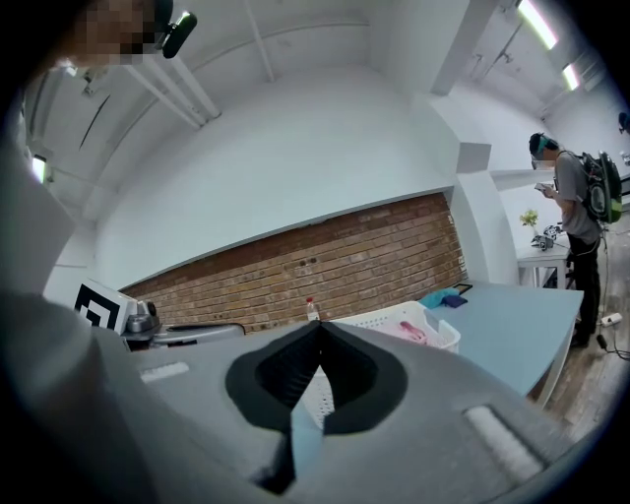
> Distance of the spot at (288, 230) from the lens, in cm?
97.3
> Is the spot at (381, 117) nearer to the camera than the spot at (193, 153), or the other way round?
spot at (381, 117)
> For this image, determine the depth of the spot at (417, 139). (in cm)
80.9
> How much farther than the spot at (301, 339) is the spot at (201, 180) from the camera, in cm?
87.9
